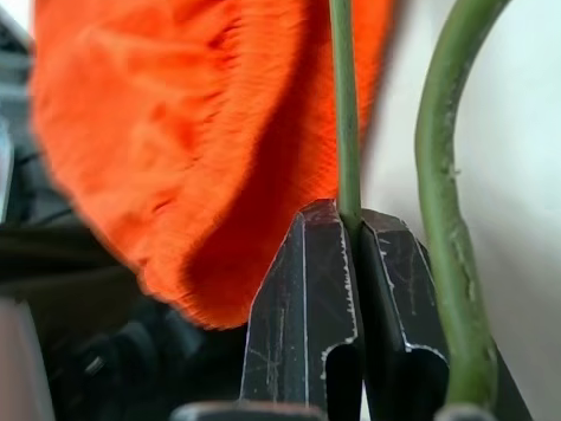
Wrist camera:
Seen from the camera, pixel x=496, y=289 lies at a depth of five inches.
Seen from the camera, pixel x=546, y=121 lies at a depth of four inches.
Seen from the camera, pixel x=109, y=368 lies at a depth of ten inches.
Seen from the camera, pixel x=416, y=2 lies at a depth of five inches.
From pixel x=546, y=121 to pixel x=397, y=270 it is three inches.
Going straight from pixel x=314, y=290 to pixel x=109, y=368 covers nine inches.
